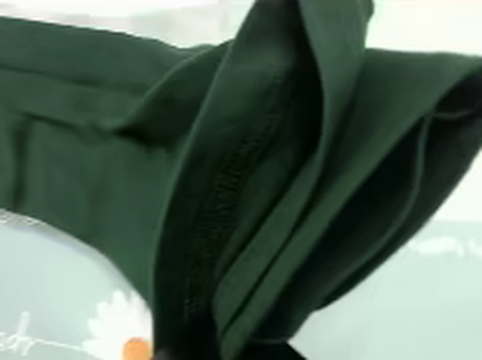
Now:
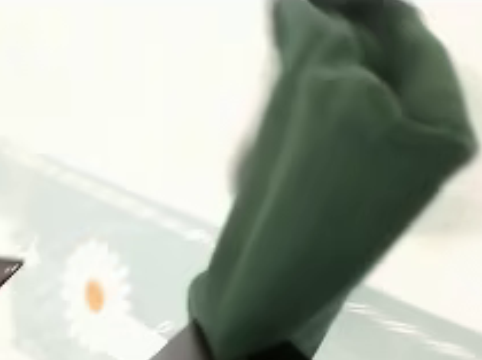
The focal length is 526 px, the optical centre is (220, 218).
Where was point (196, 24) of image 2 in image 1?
out of view
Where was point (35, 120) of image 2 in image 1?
out of view
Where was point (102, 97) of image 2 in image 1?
out of view
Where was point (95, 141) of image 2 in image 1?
out of view
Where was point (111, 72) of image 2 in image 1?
out of view
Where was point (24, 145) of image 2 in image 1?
out of view
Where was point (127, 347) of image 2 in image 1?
out of view
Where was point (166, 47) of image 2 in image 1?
out of view
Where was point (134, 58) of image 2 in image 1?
out of view
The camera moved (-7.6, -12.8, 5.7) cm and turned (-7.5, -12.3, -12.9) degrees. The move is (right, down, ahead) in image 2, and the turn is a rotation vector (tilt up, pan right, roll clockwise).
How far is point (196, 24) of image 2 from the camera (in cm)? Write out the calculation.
In image 1: out of view, so can't triangulate
Depth by eye ≈ 47.1 cm
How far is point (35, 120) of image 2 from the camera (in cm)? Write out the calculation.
In image 1: out of view, so can't triangulate
Depth by eye ≈ 66.5 cm
